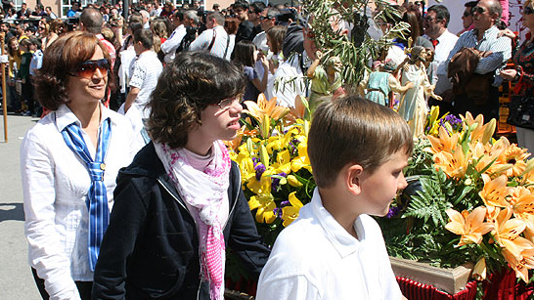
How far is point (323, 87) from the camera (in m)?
3.285
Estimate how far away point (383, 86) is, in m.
3.291
